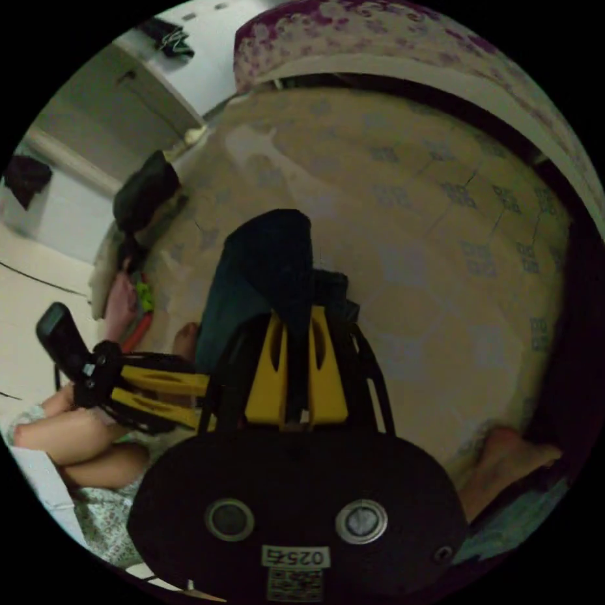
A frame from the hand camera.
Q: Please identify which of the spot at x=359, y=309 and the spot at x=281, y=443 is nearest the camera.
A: The spot at x=281, y=443
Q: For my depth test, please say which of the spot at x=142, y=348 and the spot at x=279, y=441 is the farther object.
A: The spot at x=142, y=348
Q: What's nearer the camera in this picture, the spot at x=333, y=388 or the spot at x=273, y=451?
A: The spot at x=273, y=451
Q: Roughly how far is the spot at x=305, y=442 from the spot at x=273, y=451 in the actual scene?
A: Roughly 0.4 in
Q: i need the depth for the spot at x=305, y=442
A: Roughly 1.8 in
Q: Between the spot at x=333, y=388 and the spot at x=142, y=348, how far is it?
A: Roughly 27.3 in
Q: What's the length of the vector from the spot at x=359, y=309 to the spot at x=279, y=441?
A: Roughly 10.4 in
